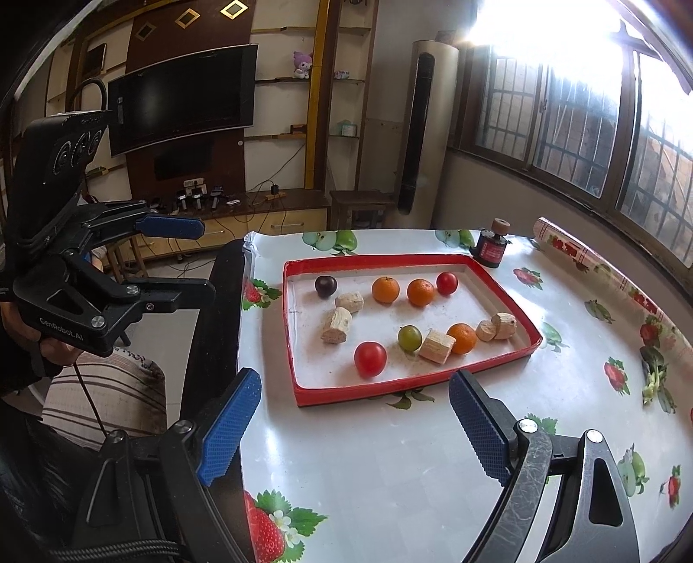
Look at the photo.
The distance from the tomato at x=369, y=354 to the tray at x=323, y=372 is 4.8 cm.
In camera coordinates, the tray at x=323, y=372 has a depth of 25.0 cm.
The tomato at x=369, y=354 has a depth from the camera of 24.1 cm.
